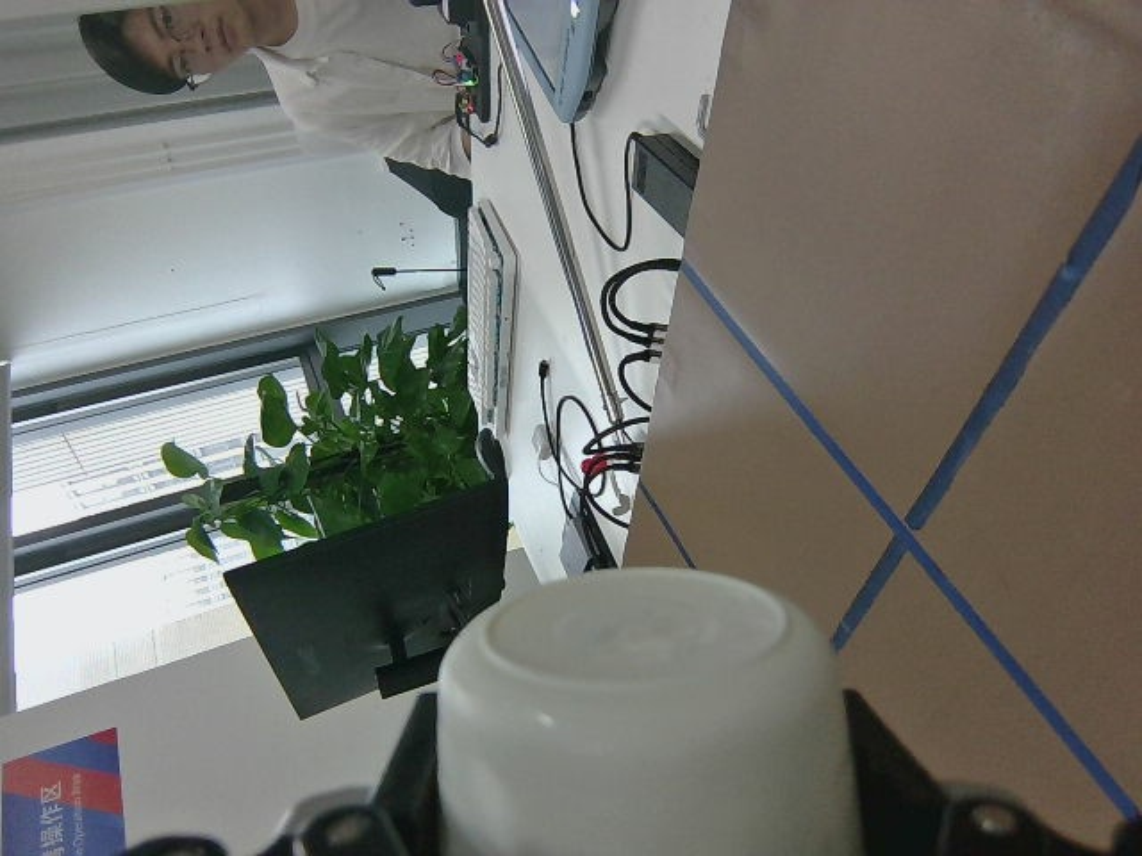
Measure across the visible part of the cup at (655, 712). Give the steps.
Real size ~ 5.5 cm
Edge pixels: (439, 712), (843, 712)
Size in the image = 843 - 439 = 404 px
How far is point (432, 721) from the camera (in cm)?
13.7
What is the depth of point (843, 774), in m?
0.12
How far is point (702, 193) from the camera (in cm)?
51.5
